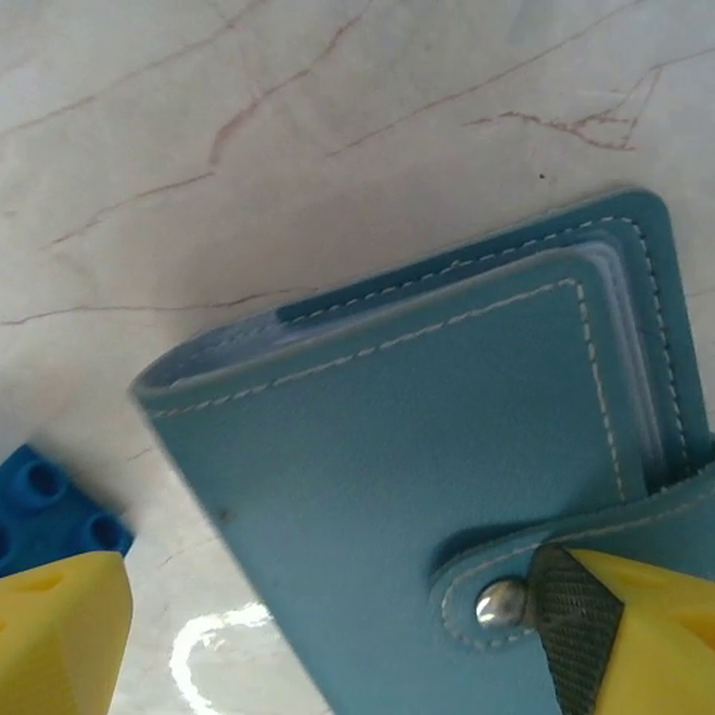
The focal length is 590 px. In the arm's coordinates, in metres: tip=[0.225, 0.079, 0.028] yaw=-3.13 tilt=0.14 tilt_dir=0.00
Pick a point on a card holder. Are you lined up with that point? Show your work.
Card holder: pixel (423, 449)
Spot straight below the gripper: (336, 580)
Gap right in the picture: about 0.012 m
Gap up in the picture: about 0.026 m
Picture right, in the arm's axes = (cos(yaw), sin(yaw)) = (cos(-3.13), sin(-3.13)) = (-1.000, -0.012)
Picture up, in the arm's axes = (-sin(yaw), cos(yaw)) = (0.012, -1.000)
Move = gap right * picture right + gap up * picture up = 0.012 * (-1.000, -0.012) + 0.026 * (0.012, -1.000) = (-0.012, -0.026) m
Goal = tip + move = (0.225, 0.079) + (-0.012, -0.026) = (0.213, 0.053) m
Distance to move = sqrt((-0.012)^2 + (-0.026)^2) = 0.029 m
Lined up (within 0.02 m)? 0.029 >= 0.02, so no
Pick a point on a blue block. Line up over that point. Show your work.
Blue block: pixel (8, 514)
Spot straight below the gripper: (336, 580)
Gap right in the picture: about -0.062 m
Gap up in the picture: about 0.001 m
Picture right, in the arm's axes = (cos(yaw), sin(yaw)) = (cos(-3.13), sin(-3.13)) = (-1.000, -0.012)
Picture up, in the arm's axes = (-sin(yaw), cos(yaw)) = (0.012, -1.000)
Move = gap right * picture right + gap up * picture up = -0.062 * (-1.000, -0.012) + 0.001 * (0.012, -1.000) = (0.062, 0.000) m
Goal = tip + move = (0.225, 0.079) + (0.062, 0.000) = (0.287, 0.079) m
Distance to move = sqrt(0.062^2 + 0.000^2) = 0.062 m
Already lined up (within 0.02 m)? 0.062 >= 0.02, so no
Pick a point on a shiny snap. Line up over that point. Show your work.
Shiny snap: pixel (501, 604)
Spot straight below the gripper: (336, 580)
Gap right in the picture: about 0.026 m
Gap up in the picture: about -0.001 m
Picture right, in the arm's axes = (cos(yaw), sin(yaw)) = (cos(-3.13), sin(-3.13)) = (-1.000, -0.012)
Picture up, in the arm's axes = (-sin(yaw), cos(yaw)) = (0.012, -1.000)
Move = gap right * picture right + gap up * picture up = 0.026 * (-1.000, -0.012) + (-0.001) * (0.012, -1.000) = (-0.026, 0.001) m
Goal = tip + move = (0.225, 0.079) + (-0.026, 0.001) = (0.199, 0.080) m
Distance to move = sqrt((-0.026)^2 + 0.001^2) = 0.026 m
Already lined up (within 0.02 m)? 0.026 >= 0.02, so no
